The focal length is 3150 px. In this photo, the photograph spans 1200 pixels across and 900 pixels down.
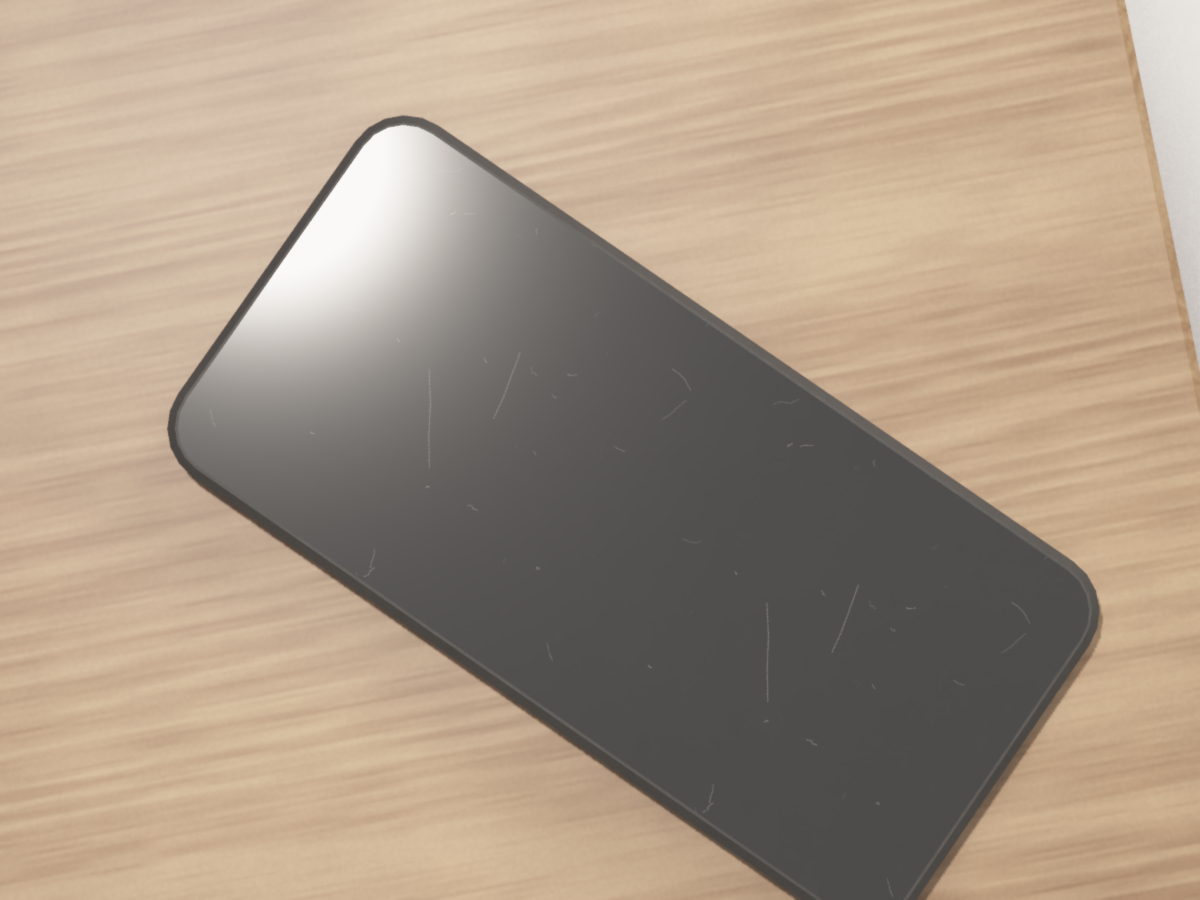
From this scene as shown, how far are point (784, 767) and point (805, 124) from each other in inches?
4.33

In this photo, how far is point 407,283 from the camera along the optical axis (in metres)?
0.53

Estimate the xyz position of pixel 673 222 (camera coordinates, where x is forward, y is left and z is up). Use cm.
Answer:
(54.1, -1.3, 3.9)

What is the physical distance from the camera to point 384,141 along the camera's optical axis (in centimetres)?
53.3

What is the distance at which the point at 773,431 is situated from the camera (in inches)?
20.87

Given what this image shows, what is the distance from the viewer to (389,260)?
1.745ft

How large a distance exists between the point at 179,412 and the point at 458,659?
0.206ft

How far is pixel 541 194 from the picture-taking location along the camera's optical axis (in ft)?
1.77

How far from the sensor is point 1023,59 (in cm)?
54.3

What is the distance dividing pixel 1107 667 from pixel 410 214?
141 millimetres

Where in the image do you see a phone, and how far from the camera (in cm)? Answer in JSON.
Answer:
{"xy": [633, 519], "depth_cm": 52.9}

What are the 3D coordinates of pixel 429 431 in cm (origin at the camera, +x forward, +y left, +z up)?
(53.0, 2.9, 0.3)

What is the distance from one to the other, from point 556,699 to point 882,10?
131 millimetres

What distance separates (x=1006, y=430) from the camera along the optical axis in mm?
538

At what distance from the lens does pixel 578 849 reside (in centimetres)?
53.4
